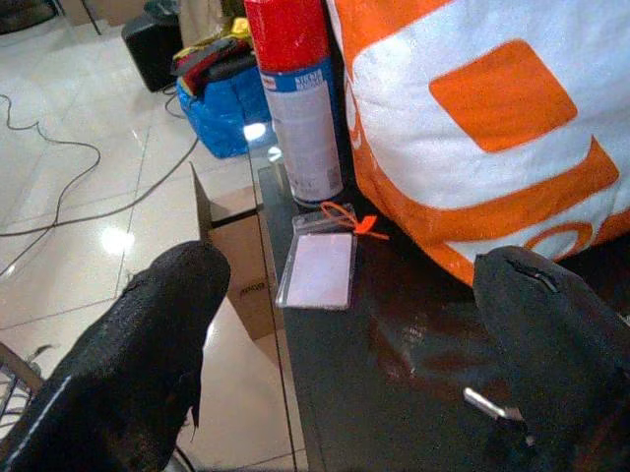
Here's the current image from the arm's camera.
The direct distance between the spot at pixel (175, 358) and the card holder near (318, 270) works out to 287 mm.
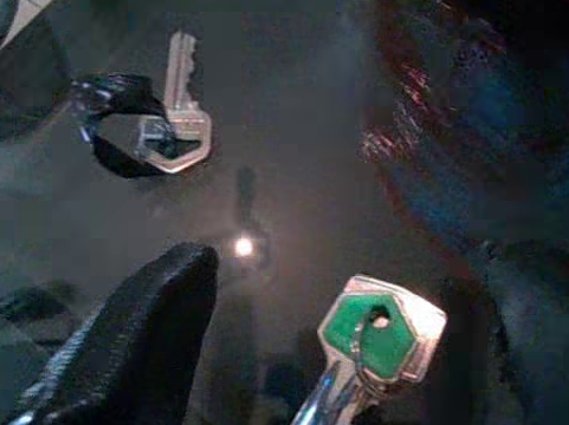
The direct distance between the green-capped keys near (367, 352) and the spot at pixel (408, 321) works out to 12 mm.
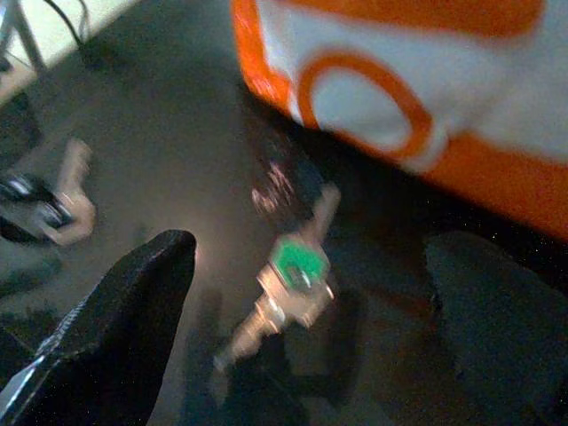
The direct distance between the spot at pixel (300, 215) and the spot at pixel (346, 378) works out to 69 mm.
